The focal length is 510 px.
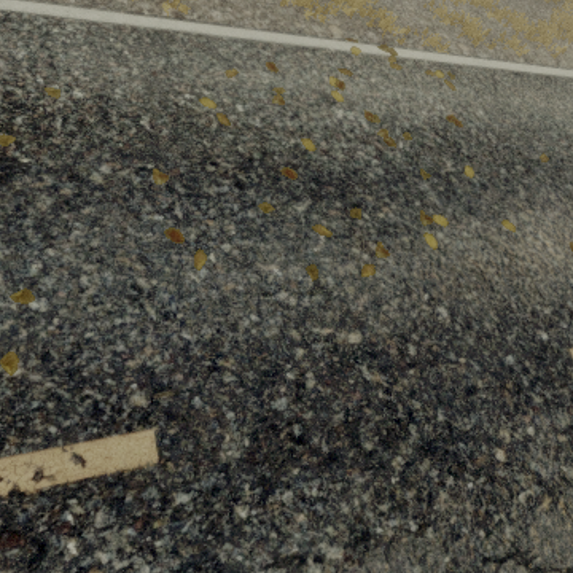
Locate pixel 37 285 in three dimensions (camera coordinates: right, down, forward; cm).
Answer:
(-149, -1, 291)

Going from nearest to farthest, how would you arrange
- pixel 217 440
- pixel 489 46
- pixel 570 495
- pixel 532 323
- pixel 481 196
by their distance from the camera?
1. pixel 217 440
2. pixel 570 495
3. pixel 532 323
4. pixel 481 196
5. pixel 489 46

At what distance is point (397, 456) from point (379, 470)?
0.55 ft

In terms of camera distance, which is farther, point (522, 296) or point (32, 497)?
point (522, 296)

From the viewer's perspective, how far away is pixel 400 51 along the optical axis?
5788 millimetres

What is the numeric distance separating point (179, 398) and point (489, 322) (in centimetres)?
262

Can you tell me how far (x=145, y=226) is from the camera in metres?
3.38

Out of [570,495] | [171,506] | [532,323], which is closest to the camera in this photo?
[171,506]

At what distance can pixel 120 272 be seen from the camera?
3165 mm

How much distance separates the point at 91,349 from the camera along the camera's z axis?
290 centimetres

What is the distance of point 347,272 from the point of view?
12.9 feet

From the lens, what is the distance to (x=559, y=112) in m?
6.48

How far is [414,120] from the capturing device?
17.1 ft

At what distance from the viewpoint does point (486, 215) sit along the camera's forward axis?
4.93 metres

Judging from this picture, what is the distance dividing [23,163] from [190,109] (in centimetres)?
144

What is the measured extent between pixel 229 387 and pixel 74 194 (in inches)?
64.3

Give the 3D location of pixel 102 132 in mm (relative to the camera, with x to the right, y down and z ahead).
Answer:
(-1379, -1150, 3572)

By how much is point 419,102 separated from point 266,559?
4.48 meters

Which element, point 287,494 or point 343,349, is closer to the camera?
point 287,494

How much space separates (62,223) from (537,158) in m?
5.01

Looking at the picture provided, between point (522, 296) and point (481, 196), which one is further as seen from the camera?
point (481, 196)

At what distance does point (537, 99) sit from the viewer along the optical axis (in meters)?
6.44

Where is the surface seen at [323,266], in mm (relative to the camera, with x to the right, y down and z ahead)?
(260, -166, 3875)
